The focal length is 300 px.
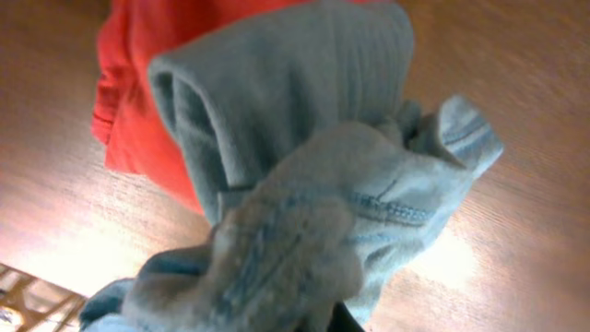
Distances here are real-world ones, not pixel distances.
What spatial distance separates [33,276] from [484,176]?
60.8 cm

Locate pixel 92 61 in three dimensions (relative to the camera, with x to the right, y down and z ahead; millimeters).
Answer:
(-167, -87, 243)

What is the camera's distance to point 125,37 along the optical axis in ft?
0.644

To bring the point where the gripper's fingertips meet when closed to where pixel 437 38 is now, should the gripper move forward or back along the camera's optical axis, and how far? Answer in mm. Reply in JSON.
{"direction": "forward", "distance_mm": 101}

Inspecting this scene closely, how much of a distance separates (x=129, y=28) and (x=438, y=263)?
0.317 m

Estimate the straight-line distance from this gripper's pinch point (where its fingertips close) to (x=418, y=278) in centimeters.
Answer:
24.9

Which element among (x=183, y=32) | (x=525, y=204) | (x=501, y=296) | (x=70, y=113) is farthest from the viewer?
(x=501, y=296)

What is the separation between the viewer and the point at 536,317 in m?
0.297

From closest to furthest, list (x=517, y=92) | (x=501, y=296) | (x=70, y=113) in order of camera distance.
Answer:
(x=517, y=92) → (x=70, y=113) → (x=501, y=296)

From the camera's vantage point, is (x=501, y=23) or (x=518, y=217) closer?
(x=501, y=23)

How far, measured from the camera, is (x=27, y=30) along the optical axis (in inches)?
9.43

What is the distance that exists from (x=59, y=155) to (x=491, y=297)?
45.4 cm

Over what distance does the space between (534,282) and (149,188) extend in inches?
14.95

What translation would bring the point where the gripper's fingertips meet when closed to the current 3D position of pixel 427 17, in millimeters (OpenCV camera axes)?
(86, -130, 96)

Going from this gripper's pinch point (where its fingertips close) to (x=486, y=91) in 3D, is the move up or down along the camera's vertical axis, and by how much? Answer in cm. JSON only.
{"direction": "up", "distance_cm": 8.6}

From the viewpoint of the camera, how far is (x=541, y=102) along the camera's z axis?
0.204 m

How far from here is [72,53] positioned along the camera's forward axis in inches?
9.54

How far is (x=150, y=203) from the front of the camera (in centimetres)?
30.8

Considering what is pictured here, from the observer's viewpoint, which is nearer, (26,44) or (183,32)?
(183,32)

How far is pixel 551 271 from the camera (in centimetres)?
26.8

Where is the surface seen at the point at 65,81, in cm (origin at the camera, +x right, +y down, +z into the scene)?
(-19.9, -7.4, 25.6)

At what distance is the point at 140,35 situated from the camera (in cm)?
18.5

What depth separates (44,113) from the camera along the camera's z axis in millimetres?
276

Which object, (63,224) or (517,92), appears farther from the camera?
(63,224)

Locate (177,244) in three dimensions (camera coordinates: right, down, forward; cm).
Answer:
(-13.1, 8.6, 33.1)

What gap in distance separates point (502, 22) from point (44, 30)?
336 mm

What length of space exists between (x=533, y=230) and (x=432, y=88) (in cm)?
15.6
